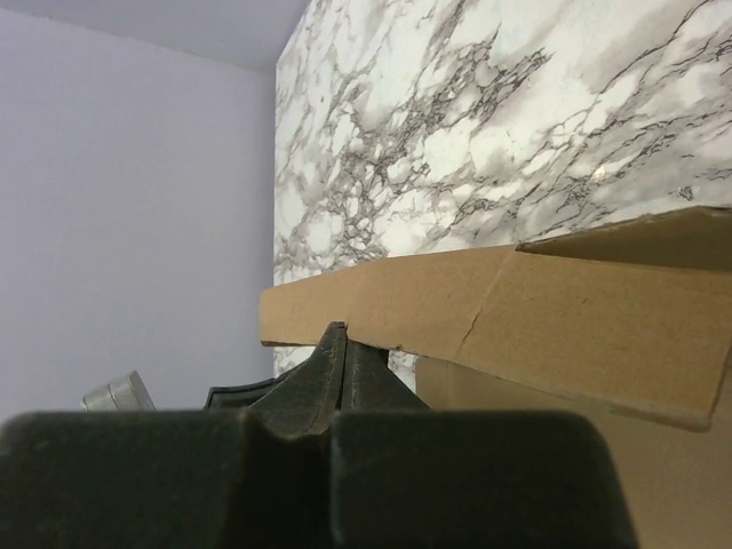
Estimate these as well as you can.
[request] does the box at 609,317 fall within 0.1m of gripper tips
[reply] yep
